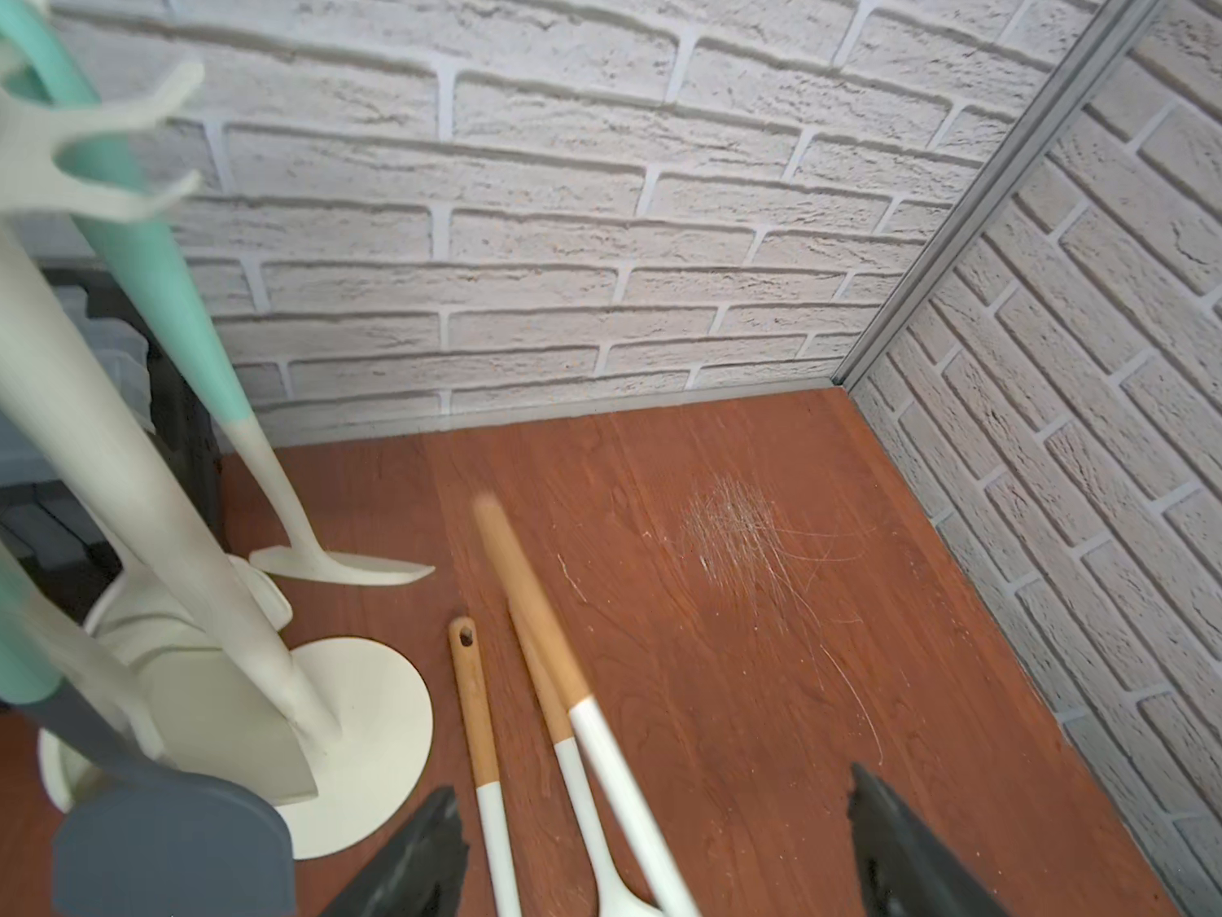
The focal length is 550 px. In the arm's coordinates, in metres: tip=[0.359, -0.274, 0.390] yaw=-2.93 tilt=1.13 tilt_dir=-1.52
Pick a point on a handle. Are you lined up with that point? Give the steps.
Handle: at (460, 631)
Spot straight below the gripper: (493, 892)
Gap right in the image ≈ -0.057 m
Gap up in the image ≈ 0.168 m
Image right, in the arm's axes = (cos(yaw), sin(yaw)) = (cos(-2.93), sin(-2.93)) = (-0.978, -0.210)
Image up, in the arm's axes = (-sin(yaw), cos(yaw)) = (0.210, -0.978)
Move = gap right · image right + gap up · image up = -0.057 · (-0.978, -0.210) + 0.168 · (0.210, -0.978) = (0.091, -0.152) m
Goal = tip + move = (0.359, -0.274) + (0.091, -0.152) = (0.450, -0.426) m
Length of the move = √(0.091² + (-0.152)²) = 0.177 m
Lined up (within 0.02 m)? 0.177 ≥ 0.02, so no
